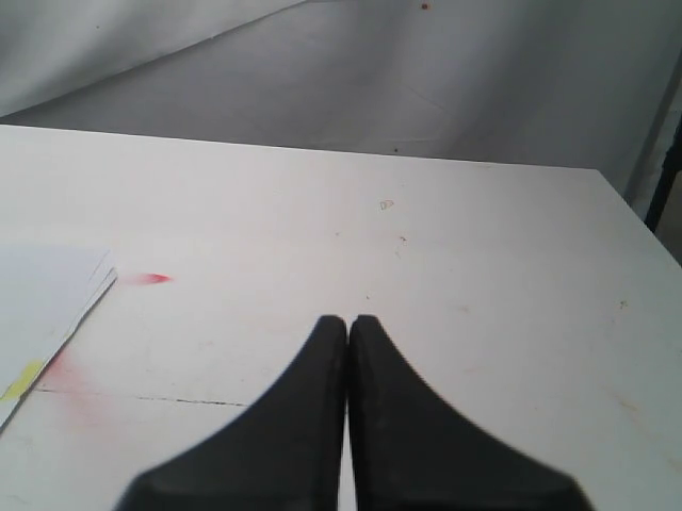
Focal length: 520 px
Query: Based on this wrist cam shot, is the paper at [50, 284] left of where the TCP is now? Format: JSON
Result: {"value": true}
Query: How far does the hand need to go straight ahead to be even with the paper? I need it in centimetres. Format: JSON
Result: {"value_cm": 27}
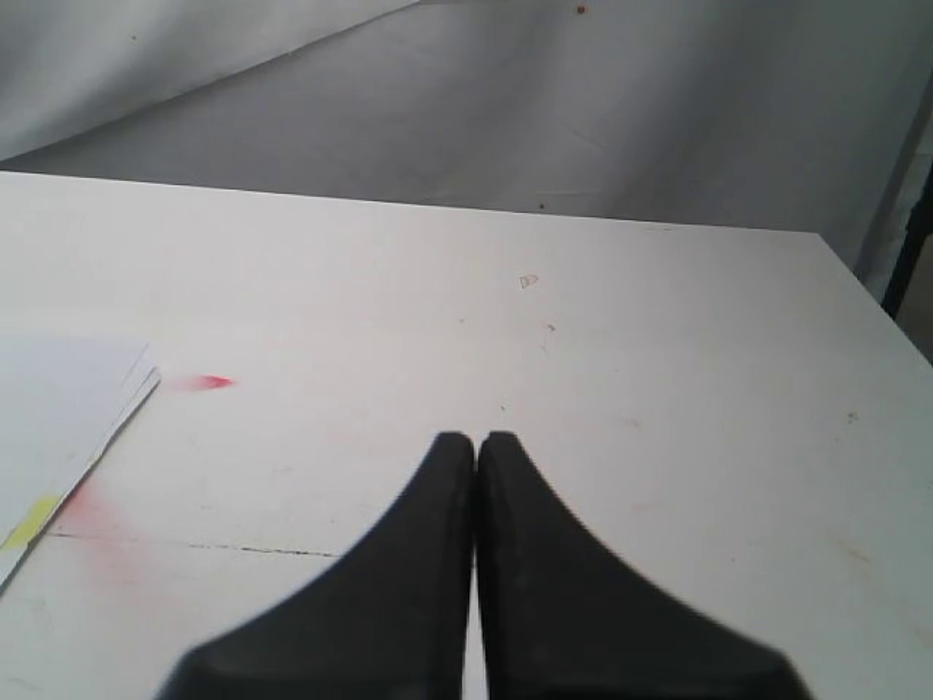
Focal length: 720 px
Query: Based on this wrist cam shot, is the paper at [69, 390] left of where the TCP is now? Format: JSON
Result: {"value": true}
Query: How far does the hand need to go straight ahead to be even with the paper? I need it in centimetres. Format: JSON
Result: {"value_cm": 28}
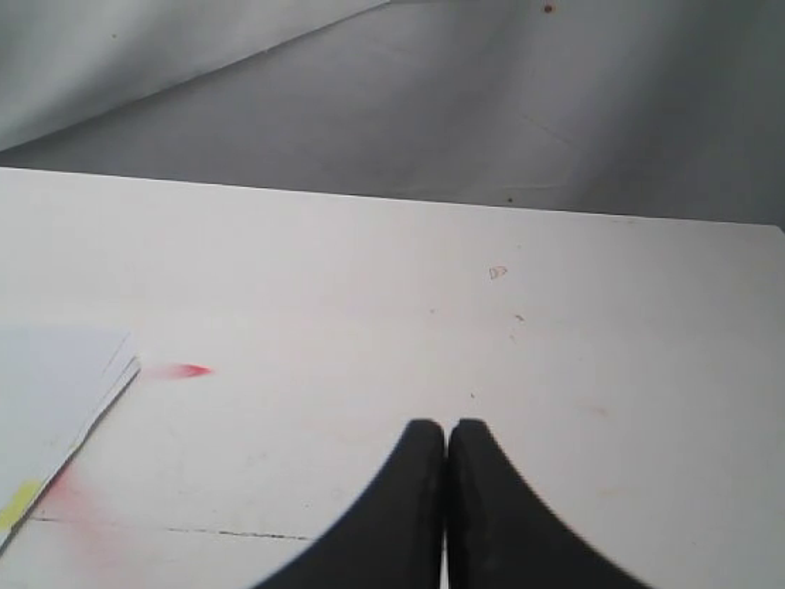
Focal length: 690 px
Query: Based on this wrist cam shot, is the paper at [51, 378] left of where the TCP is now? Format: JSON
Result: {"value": true}
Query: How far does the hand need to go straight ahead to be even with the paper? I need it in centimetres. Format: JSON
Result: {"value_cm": 27}
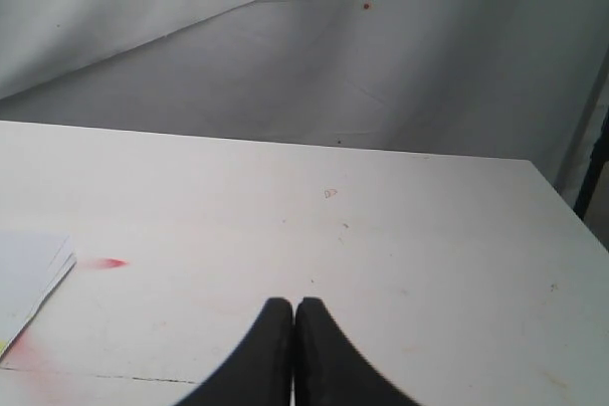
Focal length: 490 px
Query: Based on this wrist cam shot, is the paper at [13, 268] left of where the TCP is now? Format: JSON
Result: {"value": true}
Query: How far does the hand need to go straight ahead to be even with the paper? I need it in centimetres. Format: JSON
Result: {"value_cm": 27}
